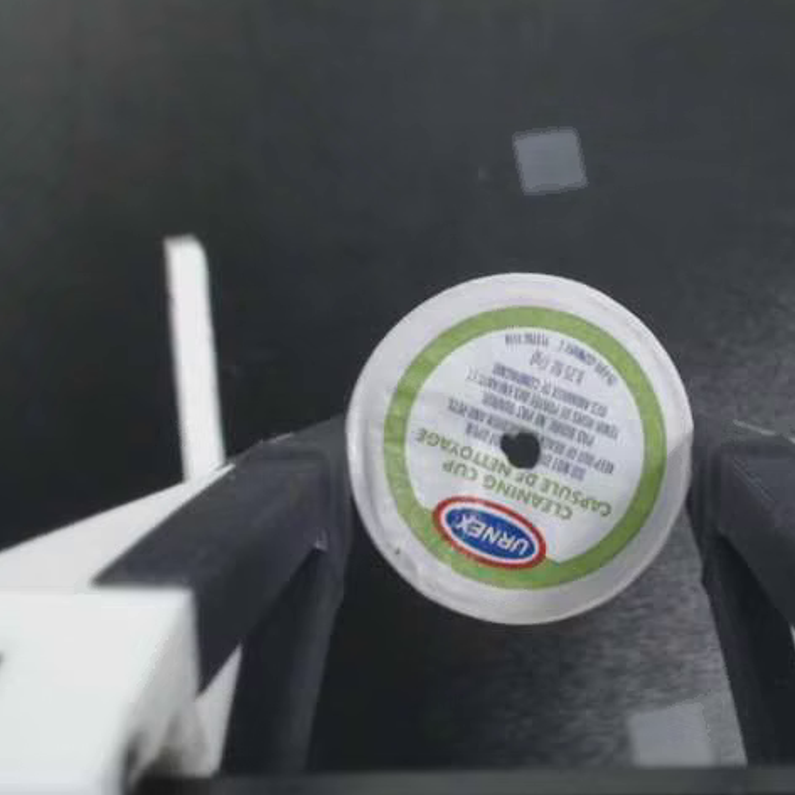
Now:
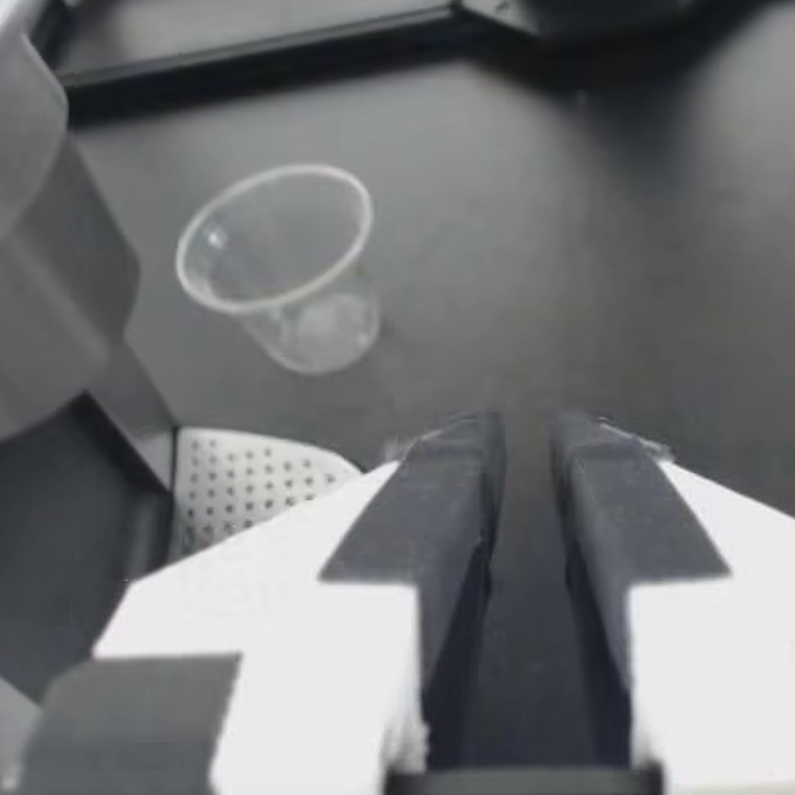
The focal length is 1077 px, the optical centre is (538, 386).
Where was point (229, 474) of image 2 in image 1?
out of view
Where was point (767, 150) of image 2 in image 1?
out of view
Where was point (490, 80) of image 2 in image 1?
out of view
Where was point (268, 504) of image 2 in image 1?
out of view
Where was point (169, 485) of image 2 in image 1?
out of view
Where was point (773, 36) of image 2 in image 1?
out of view
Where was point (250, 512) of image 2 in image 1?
out of view
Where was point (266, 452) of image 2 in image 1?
out of view
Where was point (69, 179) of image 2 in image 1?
out of view
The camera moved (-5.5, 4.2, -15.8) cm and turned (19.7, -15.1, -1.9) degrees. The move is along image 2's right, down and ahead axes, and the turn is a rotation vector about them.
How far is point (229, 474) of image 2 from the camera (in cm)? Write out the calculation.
In image 1: out of view, so can't triangulate
Depth by eye ≈ 46.5 cm
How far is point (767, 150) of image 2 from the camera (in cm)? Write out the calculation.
In image 1: out of view, so can't triangulate
Depth by eye ≈ 56.9 cm
